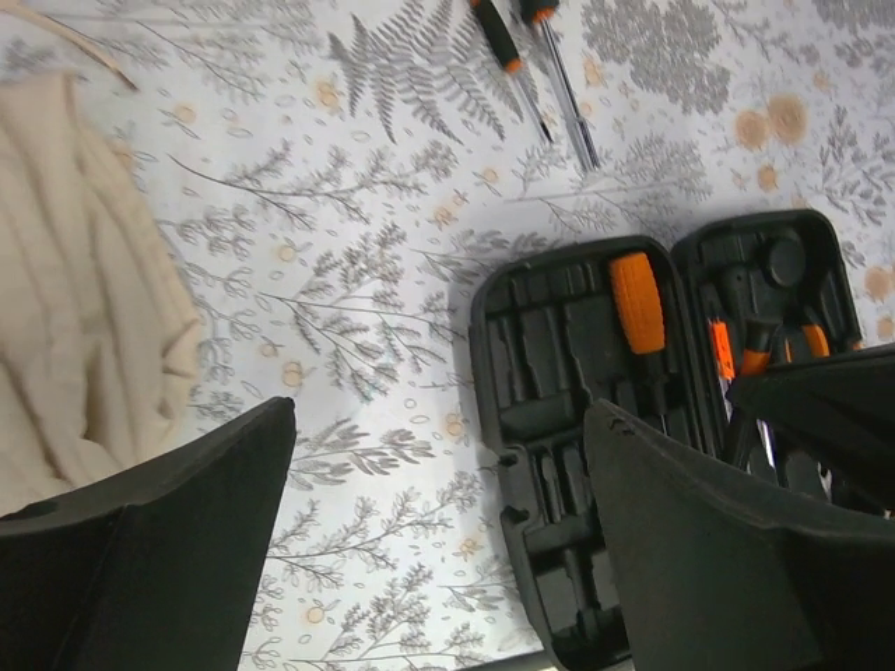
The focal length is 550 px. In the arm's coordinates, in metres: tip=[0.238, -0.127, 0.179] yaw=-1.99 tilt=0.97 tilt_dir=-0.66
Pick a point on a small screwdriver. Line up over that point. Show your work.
Small screwdriver: pixel (635, 290)
Going straight down, the gripper lands at: (345, 389)
Offset right in the picture ≈ 0.173 m
Offset up in the picture ≈ 0.062 m
Picture right, in the arm's axes = (cos(yaw), sin(yaw)) = (cos(-1.99), sin(-1.99)) = (-0.407, -0.913)
Picture up, in the arm's axes = (-sin(yaw), cos(yaw)) = (0.913, -0.407)
Move = offset right · picture right + offset up · picture up = 0.173 · (-0.407, -0.913) + 0.062 · (0.913, -0.407) = (-0.014, -0.183) m
New position = tip + move = (0.238, -0.127) + (-0.014, -0.183) = (0.224, -0.310) m
Length of the move = √((-0.014)² + (-0.183)²) = 0.184 m
Lined up to begin with (within 0.02 m)? 0.184 ≥ 0.02, so no
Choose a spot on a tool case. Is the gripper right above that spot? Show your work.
Tool case: pixel (551, 352)
Going straight down, the gripper lands at: (345, 389)
Offset right in the picture ≈ 0.117 m
Offset up in the picture ≈ 0.022 m
Picture right, in the arm's axes = (cos(yaw), sin(yaw)) = (cos(-1.99), sin(-1.99)) = (-0.407, -0.913)
Picture up, in the arm's axes = (-sin(yaw), cos(yaw)) = (0.913, -0.407)
Move = offset right · picture right + offset up · picture up = 0.117 · (-0.407, -0.913) + 0.022 · (0.913, -0.407) = (-0.028, -0.116) m
New position = tip + move = (0.238, -0.127) + (-0.028, -0.116) = (0.210, -0.243) m
Length of the move = √((-0.028)² + (-0.116)²) = 0.119 m
Lined up (within 0.02 m)? 0.119 ≥ 0.02, so no
